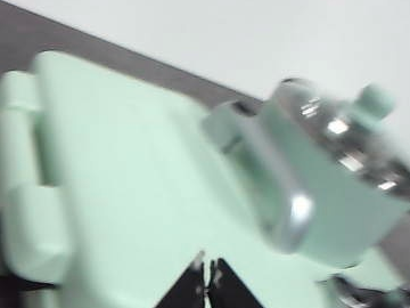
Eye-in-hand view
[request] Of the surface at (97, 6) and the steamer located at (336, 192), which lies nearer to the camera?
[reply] steamer located at (336, 192)
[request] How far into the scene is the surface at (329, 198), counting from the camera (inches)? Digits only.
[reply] 15.8
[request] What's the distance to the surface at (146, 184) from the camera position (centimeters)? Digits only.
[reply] 32.1
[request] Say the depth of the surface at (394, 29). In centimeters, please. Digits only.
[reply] 93.3
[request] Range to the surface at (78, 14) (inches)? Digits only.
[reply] 28.7
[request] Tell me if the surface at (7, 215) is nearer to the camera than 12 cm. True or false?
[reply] False.
